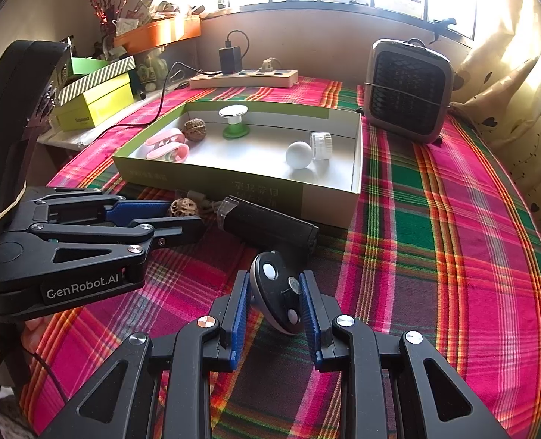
1. The spot at pixel 381,268 or the spot at pixel 385,356: which one is nearer the camera?
The spot at pixel 385,356.
2. At what distance from the camera does the spot at pixel 255,357 appear? Round it.
Approximately 11 centimeters.
3. Give me the depth of the spot at pixel 261,203. Round it.
Approximately 17 centimeters.
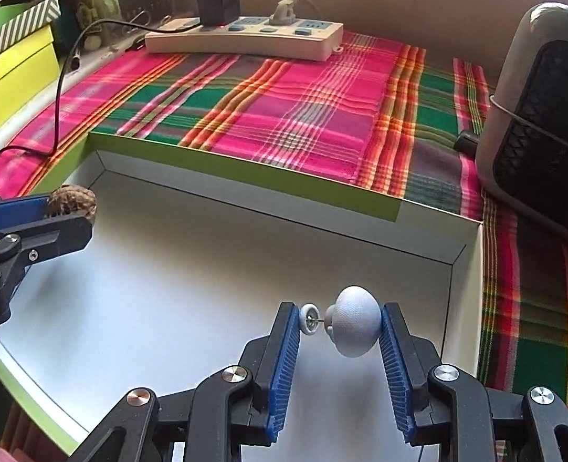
4. At what distance from the camera does the spot at pixel 429,138 appear? Round it.
Approximately 21 centimeters.
5. Give me the depth of the spot at pixel 80,208. Round it.
Approximately 14 centimeters.
